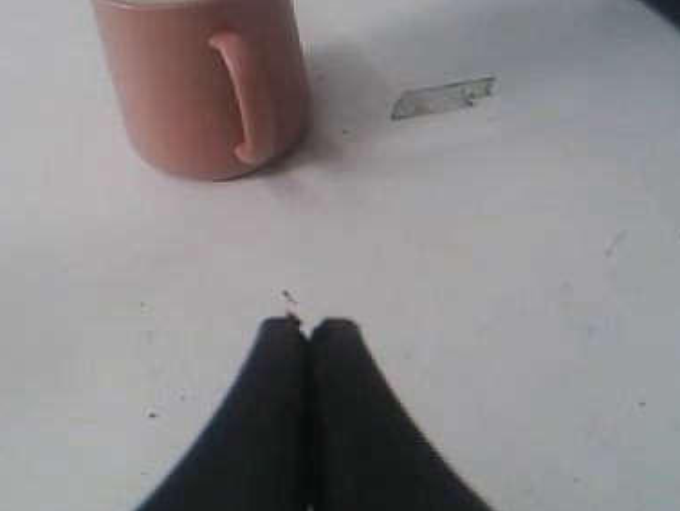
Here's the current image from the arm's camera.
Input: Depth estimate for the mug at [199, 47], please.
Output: 32.6 cm
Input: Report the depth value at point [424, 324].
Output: 31.2 cm
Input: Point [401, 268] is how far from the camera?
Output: 33.2 cm
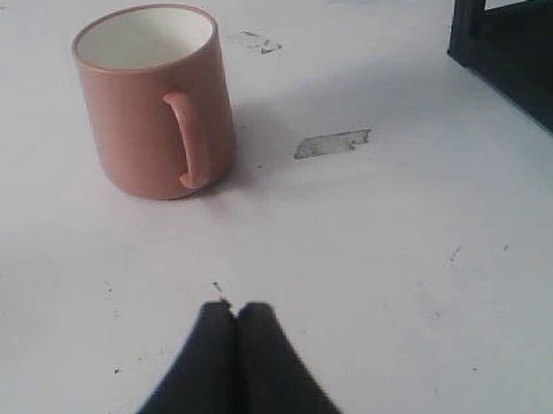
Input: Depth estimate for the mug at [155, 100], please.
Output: 32.8 cm
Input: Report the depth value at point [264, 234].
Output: 35.1 cm
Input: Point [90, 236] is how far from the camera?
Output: 35.6 cm
